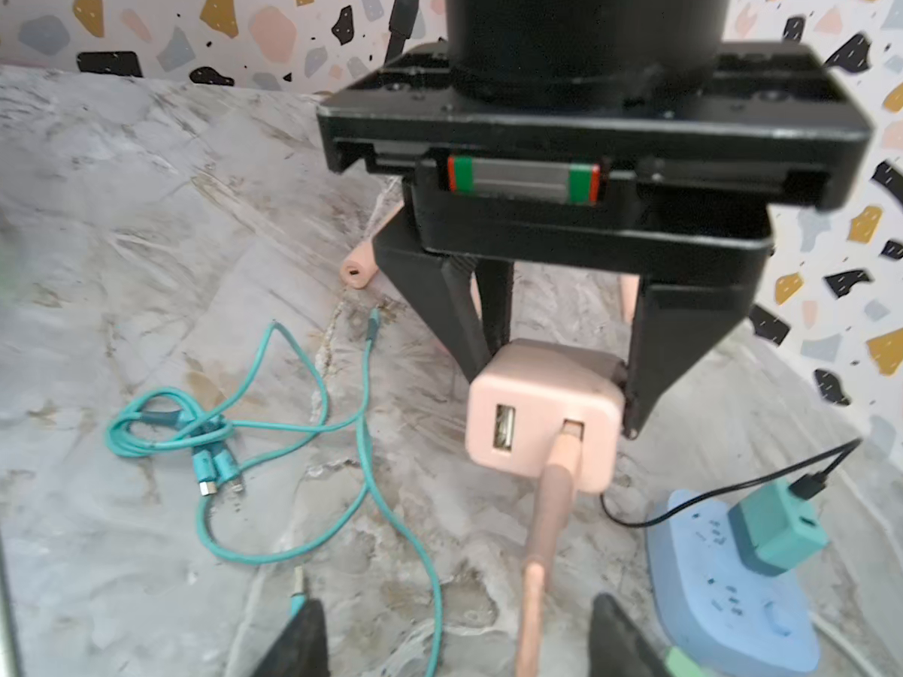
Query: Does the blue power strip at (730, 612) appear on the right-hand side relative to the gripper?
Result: Yes
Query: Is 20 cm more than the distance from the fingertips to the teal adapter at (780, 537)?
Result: No
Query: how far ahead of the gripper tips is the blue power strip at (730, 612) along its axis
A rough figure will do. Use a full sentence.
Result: Counting only the direction the gripper points, the blue power strip at (730, 612) is ahead of the jaw tips by 5 in.
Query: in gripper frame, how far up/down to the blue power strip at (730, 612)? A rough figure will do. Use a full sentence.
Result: The TCP, moving up or down in gripper coordinates to center on the blue power strip at (730, 612), needs to go 7 in down.
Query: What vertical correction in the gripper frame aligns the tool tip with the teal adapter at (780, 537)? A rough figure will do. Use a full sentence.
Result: The gripper's vertical error to the teal adapter at (780, 537), expressed in its own frame, is 6 in down.
